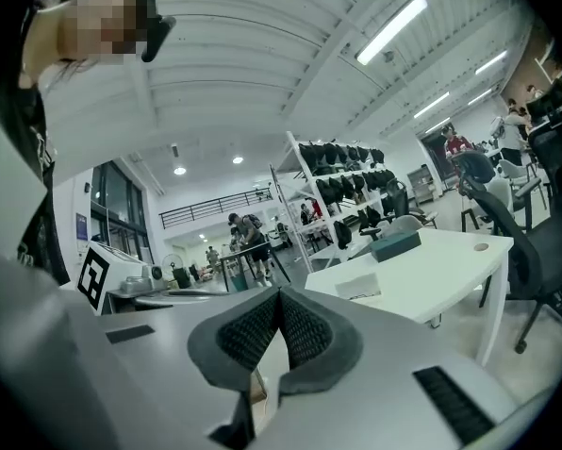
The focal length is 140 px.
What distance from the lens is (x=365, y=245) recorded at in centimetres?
142.3

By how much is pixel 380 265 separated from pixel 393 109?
4.519 meters

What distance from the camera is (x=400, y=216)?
1.196 metres

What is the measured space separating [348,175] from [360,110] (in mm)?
2470

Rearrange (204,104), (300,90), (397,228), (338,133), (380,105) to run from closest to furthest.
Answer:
(397,228) → (204,104) → (300,90) → (380,105) → (338,133)

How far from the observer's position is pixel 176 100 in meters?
1.141

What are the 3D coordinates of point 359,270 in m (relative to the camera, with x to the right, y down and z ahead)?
(0.402, 0.235, 0.667)

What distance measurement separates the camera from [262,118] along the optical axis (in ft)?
6.485

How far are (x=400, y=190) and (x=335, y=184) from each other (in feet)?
2.346

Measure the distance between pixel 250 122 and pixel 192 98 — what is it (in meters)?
0.907

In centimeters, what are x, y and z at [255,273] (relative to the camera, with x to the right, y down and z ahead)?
(-62.0, 116.1, 333.2)

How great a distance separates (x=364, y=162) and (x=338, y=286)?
81.90 inches

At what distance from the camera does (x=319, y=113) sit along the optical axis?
2349mm

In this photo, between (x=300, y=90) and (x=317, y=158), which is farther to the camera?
(x=300, y=90)

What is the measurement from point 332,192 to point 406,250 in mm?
822

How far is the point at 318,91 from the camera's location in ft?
5.867

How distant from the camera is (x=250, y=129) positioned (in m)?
1.974

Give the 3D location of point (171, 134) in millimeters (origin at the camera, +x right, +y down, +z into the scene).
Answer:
(-1410, -1144, 1356)

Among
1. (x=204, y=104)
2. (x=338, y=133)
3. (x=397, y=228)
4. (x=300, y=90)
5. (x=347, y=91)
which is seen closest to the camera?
(x=397, y=228)

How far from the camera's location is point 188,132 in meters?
1.474

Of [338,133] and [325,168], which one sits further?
[338,133]

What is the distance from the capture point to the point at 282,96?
1739 mm

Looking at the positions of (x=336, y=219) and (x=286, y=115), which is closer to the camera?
(x=336, y=219)
